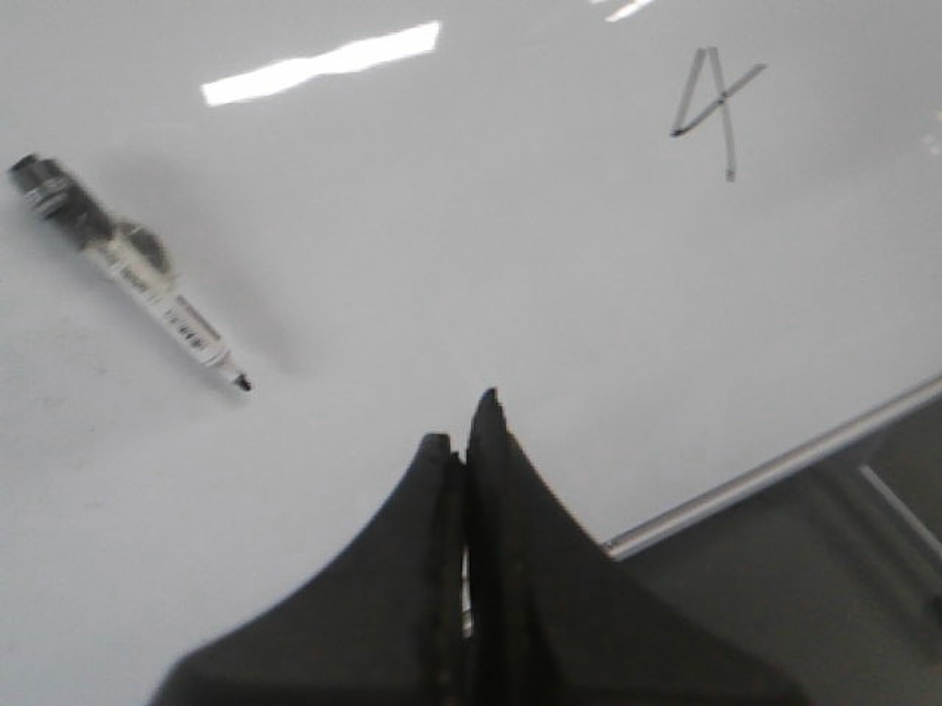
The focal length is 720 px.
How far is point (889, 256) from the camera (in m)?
0.511
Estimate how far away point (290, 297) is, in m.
0.365
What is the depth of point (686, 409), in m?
0.477
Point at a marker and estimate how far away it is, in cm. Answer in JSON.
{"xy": [122, 249], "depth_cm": 30.9}
